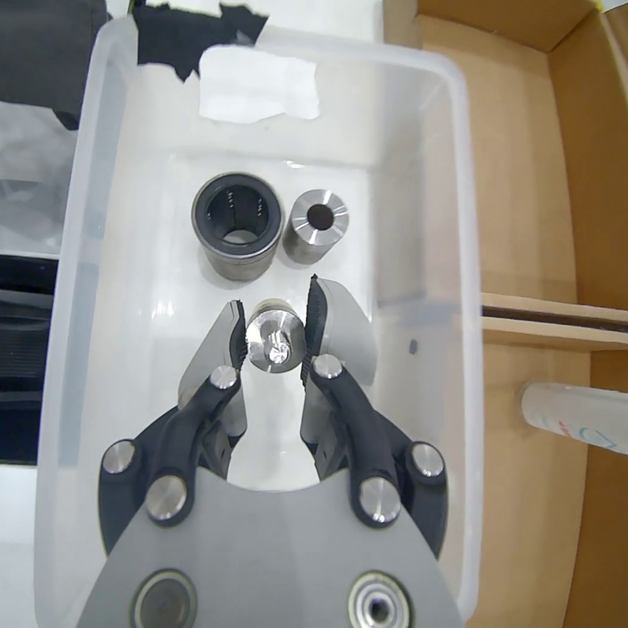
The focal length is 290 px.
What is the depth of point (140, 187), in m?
0.221
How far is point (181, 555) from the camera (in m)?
0.049
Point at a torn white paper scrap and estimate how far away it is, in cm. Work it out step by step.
Location: (246, 85)
Edge pixels: (199, 84), (315, 84)
Span in pixels = 315 - 199 = 116 px
Actual span ≈ 7.1 cm
Distance from the camera = focal length × actual span / span in pixels = 290 × 7.1 / 116 = 17.8 cm
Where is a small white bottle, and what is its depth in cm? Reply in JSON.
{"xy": [579, 417], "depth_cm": 18.3}
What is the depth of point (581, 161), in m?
0.254
